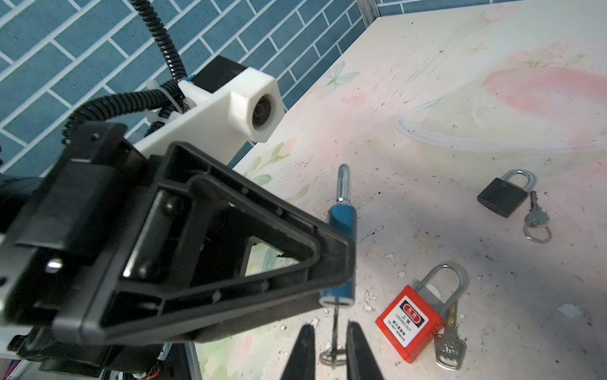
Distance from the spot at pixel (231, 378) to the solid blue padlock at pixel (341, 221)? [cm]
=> About 29.9 centimeters.
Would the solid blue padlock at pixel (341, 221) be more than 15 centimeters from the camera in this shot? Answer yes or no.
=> No.
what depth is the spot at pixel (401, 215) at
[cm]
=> About 30.2 centimeters.
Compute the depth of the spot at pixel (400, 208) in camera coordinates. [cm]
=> About 30.8 centimeters.
